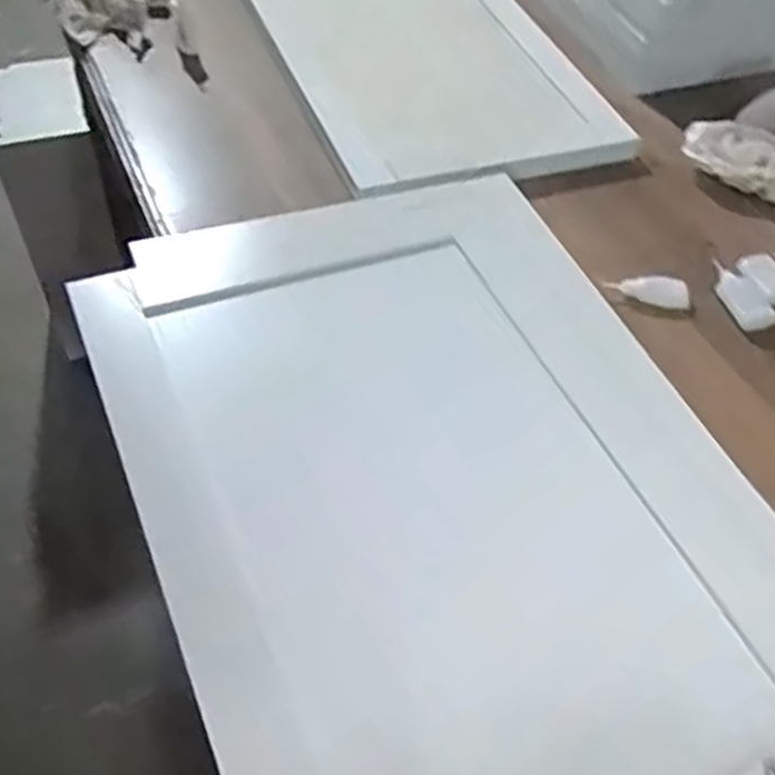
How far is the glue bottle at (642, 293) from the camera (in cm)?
94.5
